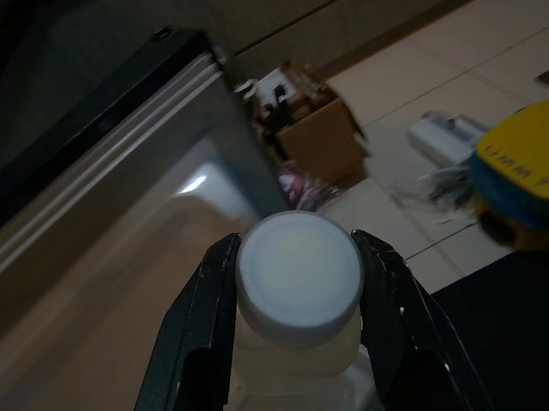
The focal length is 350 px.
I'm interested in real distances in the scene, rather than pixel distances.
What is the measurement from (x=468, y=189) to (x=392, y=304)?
3.628 feet

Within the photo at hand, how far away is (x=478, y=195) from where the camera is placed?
96.6 centimetres

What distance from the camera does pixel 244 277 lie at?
0.280ft

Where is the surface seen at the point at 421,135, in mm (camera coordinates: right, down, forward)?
(496, -240, 1192)

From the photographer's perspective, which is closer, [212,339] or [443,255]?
[212,339]

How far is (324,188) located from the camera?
823 millimetres

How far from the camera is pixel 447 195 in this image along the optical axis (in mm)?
1073

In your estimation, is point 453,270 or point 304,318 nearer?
point 304,318

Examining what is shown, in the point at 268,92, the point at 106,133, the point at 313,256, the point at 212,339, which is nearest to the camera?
the point at 212,339

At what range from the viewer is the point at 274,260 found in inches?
3.65

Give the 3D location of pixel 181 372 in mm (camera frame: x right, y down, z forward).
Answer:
(-18, 31, 63)

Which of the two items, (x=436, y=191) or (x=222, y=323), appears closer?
(x=222, y=323)

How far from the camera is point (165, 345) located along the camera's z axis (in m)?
0.068

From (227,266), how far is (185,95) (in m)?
0.118

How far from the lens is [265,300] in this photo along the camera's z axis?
0.276ft

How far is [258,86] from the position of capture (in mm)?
1092

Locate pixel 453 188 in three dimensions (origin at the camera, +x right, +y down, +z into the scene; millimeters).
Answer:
(543, -50, 1066)

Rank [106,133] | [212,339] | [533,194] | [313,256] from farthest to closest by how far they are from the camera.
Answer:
[533,194]
[106,133]
[313,256]
[212,339]

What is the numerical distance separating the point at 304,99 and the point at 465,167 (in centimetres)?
53.3

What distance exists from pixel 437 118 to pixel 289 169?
0.664 metres

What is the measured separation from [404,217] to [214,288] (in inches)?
43.71

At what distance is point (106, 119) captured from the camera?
0.521 feet

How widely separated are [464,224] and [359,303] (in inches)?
42.29
